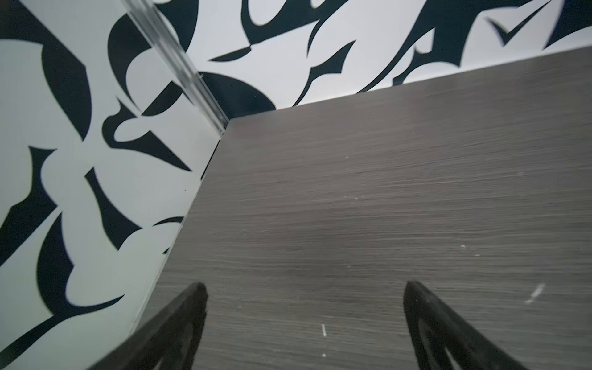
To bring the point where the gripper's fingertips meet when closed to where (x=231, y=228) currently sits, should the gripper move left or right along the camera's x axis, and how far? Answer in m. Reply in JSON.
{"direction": "left", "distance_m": 0.110}

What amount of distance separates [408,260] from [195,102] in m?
0.509

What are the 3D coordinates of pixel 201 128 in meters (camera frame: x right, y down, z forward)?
(-0.247, -0.109, 0.498)

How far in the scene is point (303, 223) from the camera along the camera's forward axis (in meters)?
0.284

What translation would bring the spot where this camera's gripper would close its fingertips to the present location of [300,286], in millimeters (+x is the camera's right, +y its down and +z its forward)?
(-3, 67, 143)

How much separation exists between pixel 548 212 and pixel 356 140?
0.754 feet

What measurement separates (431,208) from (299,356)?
0.207 metres

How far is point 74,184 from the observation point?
10.79 inches

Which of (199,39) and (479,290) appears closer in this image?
(479,290)

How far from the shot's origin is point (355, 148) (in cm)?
33.6

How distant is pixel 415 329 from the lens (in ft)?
0.284

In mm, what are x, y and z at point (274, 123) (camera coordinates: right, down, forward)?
(-61, -106, 441)

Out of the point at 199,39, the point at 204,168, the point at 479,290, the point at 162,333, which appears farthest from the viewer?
the point at 204,168

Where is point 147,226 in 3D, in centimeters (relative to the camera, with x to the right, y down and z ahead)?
(-27.2, 8.1, 35.8)

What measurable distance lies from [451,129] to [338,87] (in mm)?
236

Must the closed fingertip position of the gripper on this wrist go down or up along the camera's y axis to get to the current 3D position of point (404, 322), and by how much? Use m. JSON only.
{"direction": "down", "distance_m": 0.076}

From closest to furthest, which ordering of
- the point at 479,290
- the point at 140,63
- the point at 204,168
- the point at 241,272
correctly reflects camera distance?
the point at 479,290 → the point at 241,272 → the point at 140,63 → the point at 204,168

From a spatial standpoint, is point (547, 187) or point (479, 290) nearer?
point (479, 290)

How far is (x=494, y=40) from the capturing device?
35.9cm

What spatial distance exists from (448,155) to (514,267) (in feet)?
0.451

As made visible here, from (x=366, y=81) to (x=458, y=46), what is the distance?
164mm

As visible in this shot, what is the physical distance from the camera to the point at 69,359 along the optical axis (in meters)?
0.257

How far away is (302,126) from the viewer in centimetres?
40.9

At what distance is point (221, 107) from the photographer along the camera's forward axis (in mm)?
519

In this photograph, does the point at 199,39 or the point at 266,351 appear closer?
the point at 266,351

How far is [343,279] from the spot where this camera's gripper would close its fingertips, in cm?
15.2

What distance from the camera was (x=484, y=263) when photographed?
0.201m
